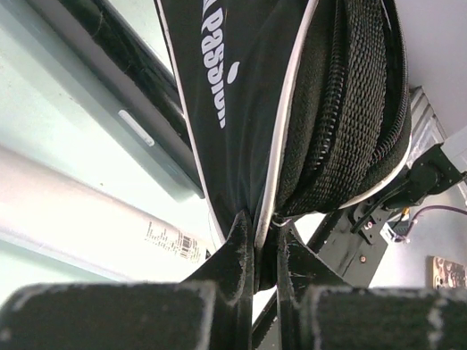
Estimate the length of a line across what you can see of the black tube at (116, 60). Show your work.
Physical span ~ 5.6 cm
Opposite edges: (98, 77), (140, 39)
Apparent span = sqrt((140 - 98)**2 + (77 - 39)**2) = 57 px
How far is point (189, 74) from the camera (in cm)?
18.6
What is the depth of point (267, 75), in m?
0.14
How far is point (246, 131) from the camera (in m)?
0.14
